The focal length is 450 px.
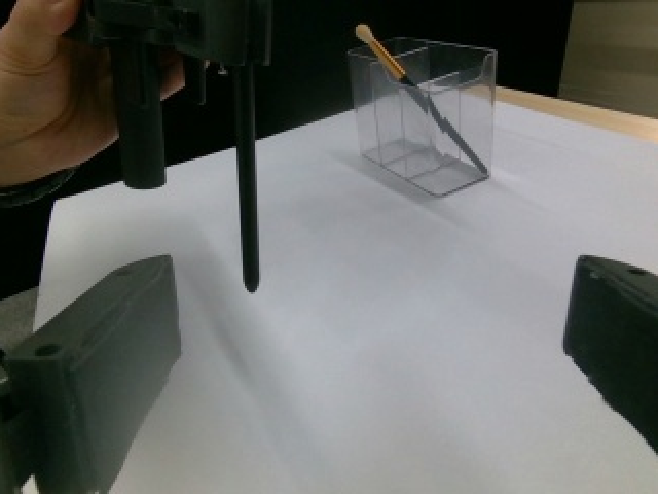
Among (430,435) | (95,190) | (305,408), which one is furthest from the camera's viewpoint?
(95,190)

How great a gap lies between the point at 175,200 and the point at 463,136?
272 mm

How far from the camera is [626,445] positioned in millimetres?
175

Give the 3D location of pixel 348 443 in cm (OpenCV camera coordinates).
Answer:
(0.9, 8.7, 19.7)

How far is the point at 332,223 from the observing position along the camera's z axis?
1.159ft

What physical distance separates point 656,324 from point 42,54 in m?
0.250

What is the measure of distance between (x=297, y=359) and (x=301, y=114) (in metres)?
0.854

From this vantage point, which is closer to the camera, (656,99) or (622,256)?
(622,256)

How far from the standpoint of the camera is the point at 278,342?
25.6 cm

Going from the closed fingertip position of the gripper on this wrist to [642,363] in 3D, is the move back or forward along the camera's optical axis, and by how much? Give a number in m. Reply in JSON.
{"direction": "back", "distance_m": 0.039}

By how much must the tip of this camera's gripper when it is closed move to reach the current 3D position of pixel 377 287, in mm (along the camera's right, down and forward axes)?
(21, 19, 168)

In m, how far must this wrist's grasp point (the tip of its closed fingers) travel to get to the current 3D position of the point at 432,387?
0.125

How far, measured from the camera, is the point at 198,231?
378mm

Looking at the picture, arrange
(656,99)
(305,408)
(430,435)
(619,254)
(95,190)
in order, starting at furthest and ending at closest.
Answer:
(656,99) → (95,190) → (619,254) → (305,408) → (430,435)

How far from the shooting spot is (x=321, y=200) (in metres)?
0.388

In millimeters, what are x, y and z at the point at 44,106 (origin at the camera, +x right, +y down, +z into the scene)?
(-145, -72, 227)

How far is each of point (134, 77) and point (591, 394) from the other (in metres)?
0.255

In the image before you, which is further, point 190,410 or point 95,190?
point 95,190

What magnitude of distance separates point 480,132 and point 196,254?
0.782 ft

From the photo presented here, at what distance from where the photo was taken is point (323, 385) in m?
0.226

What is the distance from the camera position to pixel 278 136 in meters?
0.538

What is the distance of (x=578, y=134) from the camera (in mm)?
406

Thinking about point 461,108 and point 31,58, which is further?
point 461,108

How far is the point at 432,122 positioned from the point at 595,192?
5.12 inches

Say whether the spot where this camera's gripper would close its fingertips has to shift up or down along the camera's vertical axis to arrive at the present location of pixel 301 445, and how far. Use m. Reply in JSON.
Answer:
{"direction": "down", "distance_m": 0.083}

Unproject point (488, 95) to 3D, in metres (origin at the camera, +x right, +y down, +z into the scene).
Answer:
(0.118, -0.112, 0.329)

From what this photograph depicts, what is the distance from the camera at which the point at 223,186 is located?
44.5cm
